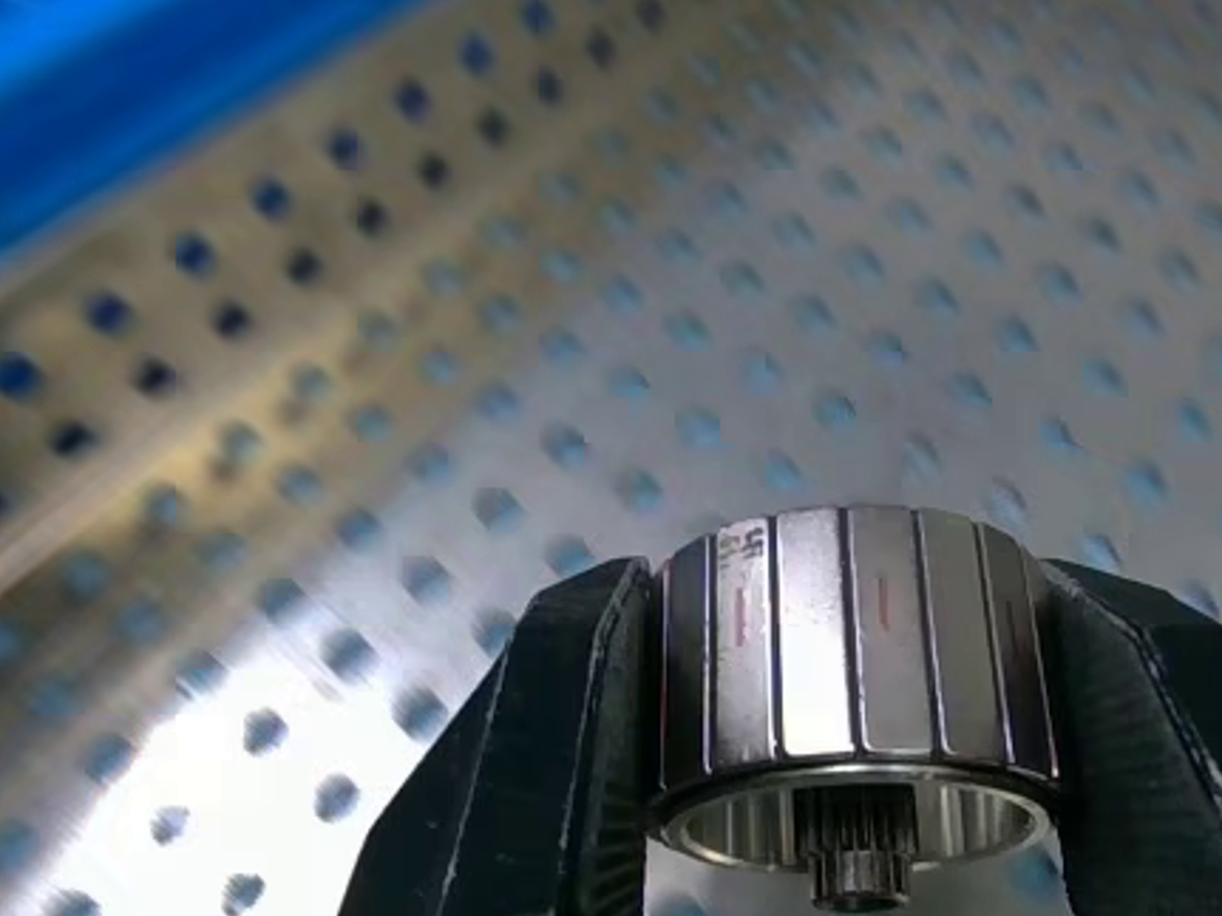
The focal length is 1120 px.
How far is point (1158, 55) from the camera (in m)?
0.225
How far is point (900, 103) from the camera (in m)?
0.221
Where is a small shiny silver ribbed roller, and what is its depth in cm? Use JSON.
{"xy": [854, 730], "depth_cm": 7.9}
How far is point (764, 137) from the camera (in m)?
0.217
